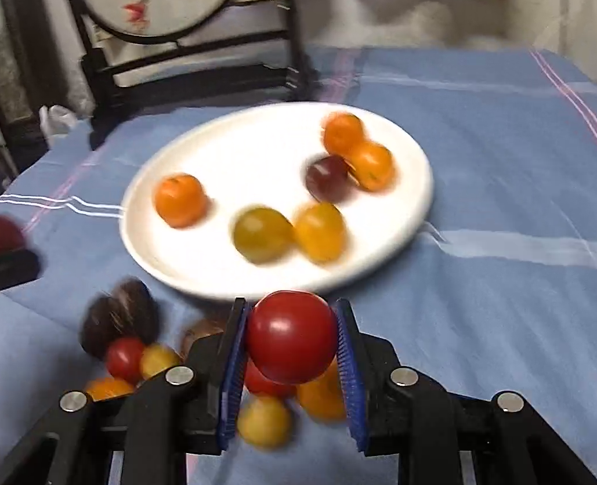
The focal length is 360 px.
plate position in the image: (x=233, y=149)
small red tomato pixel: (x=291, y=335)
